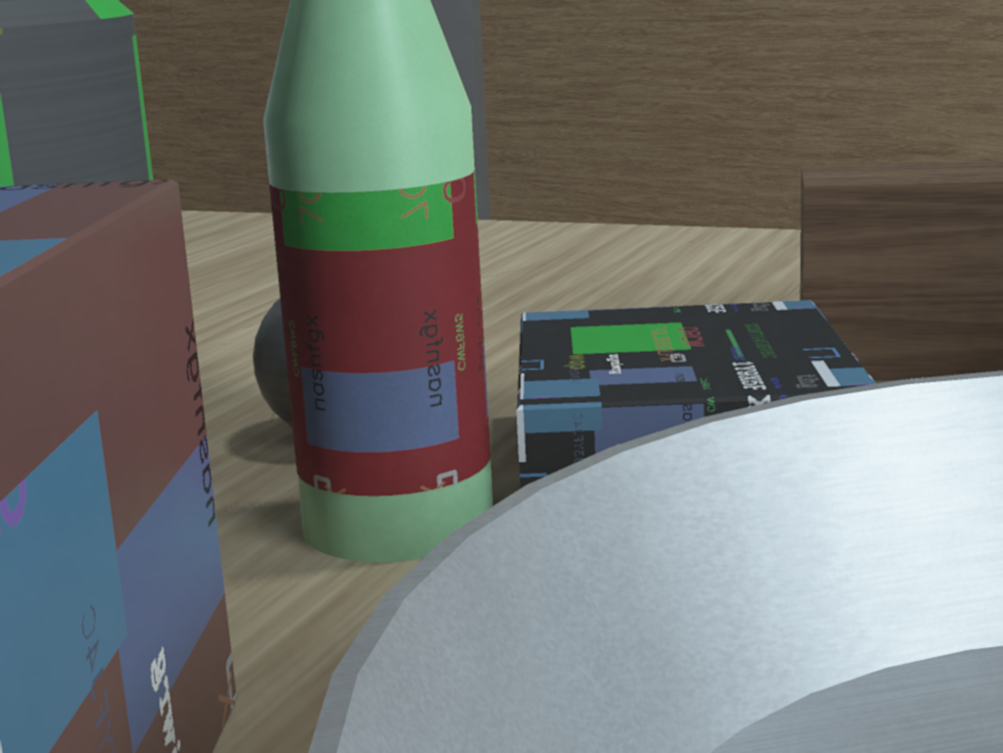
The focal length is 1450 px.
> I wonder if the spot at [888, 534] is further away from the camera than the spot at [518, 667]. (yes/no)
yes
> What's the depth to the spot at [664, 166]? Report lengths in mm.
3940
> Which one's nearer, the spot at [794, 259] or the spot at [522, 129]?
spot at [794, 259]
> Need the farther of the spot at [226, 571] and the spot at [135, 708] from the camera.
spot at [226, 571]
